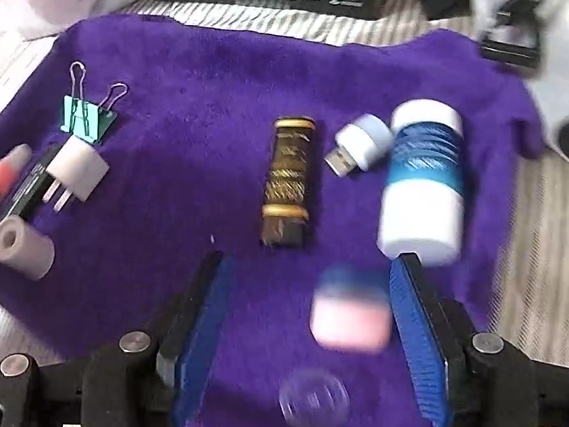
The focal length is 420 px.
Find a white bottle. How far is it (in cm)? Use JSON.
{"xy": [424, 189], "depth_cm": 17.4}
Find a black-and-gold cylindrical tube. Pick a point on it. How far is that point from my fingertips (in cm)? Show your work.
Where the fingertips would meet: pixel (314, 271), depth: about 12.9 cm
Black-and-gold cylindrical tube: pixel (285, 214), depth: about 20.2 cm
Ahead = object depth - fingertip depth = 20.2 - 12.9 = 7.3 cm
Right of the fingertips: about -1.3 cm
Down from the fingertips: about -0.9 cm
Distance = sqrt(ahead^2 + right^2 + down^2) = sqrt(7.3^2 + (-1.3)^2 + (-0.9)^2) = 7.5 cm
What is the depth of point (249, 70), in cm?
25.6
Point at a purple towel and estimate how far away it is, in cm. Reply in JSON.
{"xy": [187, 146], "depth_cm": 24.6}
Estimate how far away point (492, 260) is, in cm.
15.6
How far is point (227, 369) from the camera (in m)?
0.171
